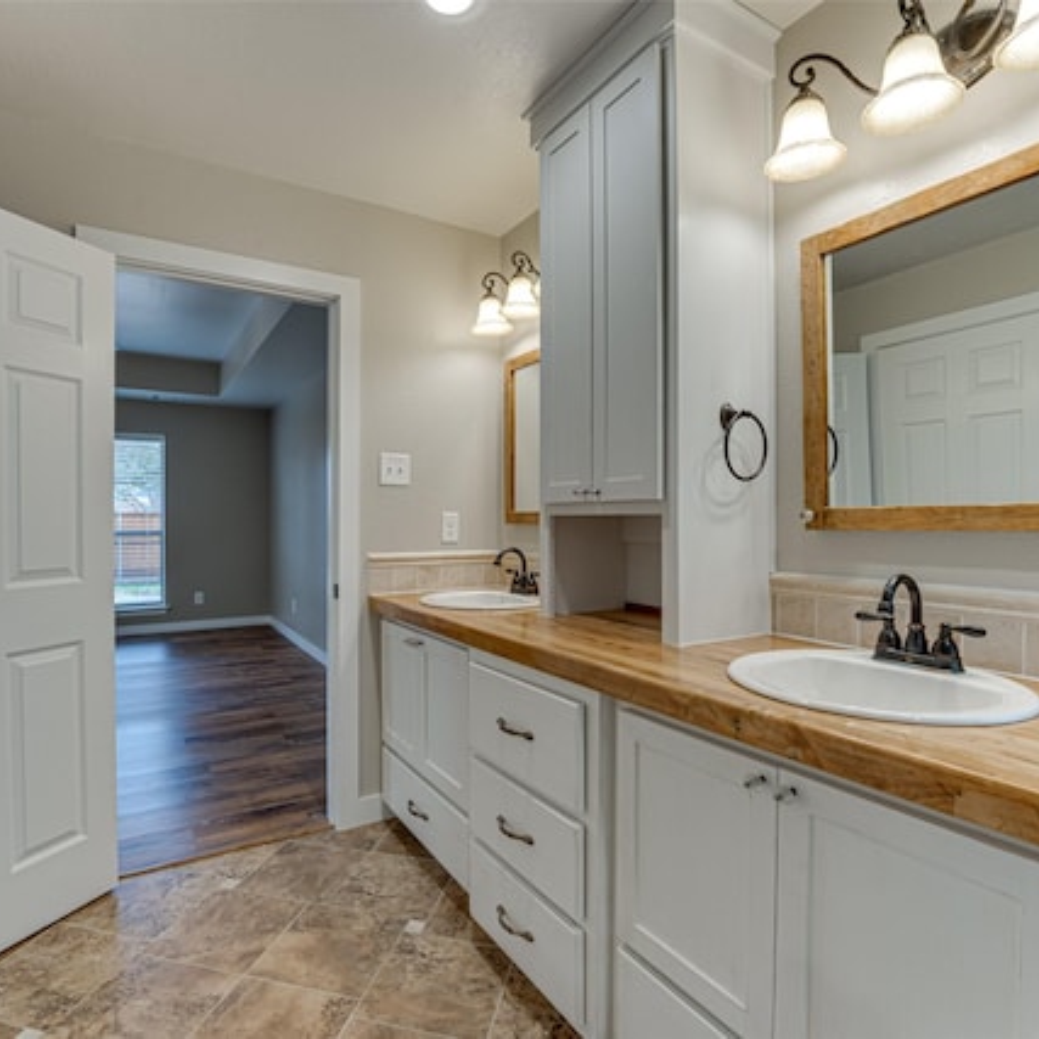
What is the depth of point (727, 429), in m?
1.610
